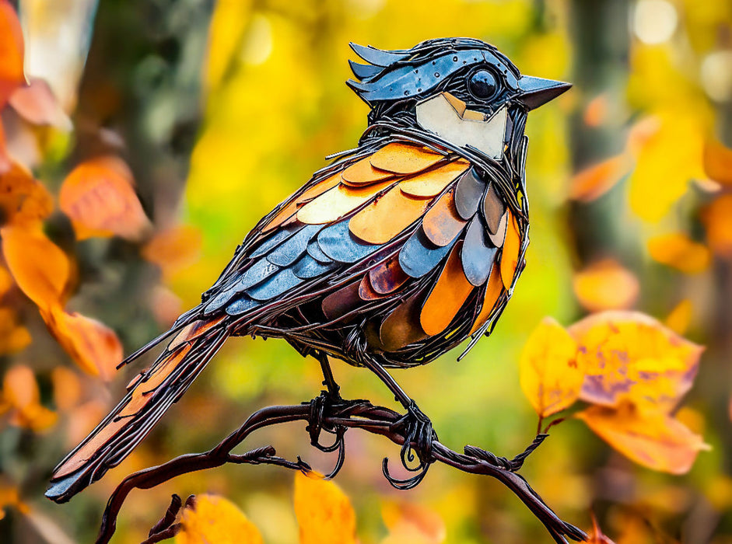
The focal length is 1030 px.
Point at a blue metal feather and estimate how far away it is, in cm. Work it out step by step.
Pixel: (343, 244)
Edge pixels: (317, 235), (370, 253)
Apparent span = √((370 − 317)² + (253 − 235)²) = 56 px
Real span ≈ 2.1 cm
Distance = focal length × real span / apparent span = 1030 × 2.1 / 56 = 38.6 cm
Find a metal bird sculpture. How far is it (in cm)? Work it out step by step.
Pixel: (369, 244)
Edge pixels: (57, 500), (555, 81)
Apparent span = √((555 − 57)² + (500 − 81)²) = 651 px
Real span ≈ 24.9 cm
Distance = focal length × real span / apparent span = 1030 × 24.9 / 651 = 39.4 cm
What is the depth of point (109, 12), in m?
0.519
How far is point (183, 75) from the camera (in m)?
0.523
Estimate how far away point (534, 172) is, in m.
0.523
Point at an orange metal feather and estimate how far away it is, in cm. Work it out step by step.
Pixel: (337, 203)
Edge pixels: (297, 218), (392, 182)
Apparent span = √((392 − 297)² + (218 − 182)²) = 102 px
Real span ≈ 3.9 cm
Distance = focal length × real span / apparent span = 1030 × 3.9 / 102 = 39.4 cm
